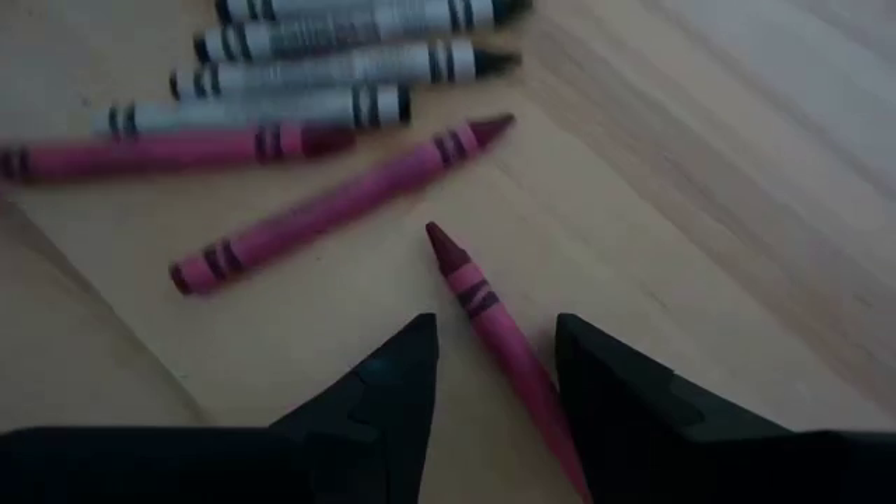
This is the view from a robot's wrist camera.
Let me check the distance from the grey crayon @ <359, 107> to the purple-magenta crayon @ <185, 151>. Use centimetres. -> 4.1 cm.
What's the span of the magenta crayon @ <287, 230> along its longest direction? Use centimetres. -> 8.5 cm.
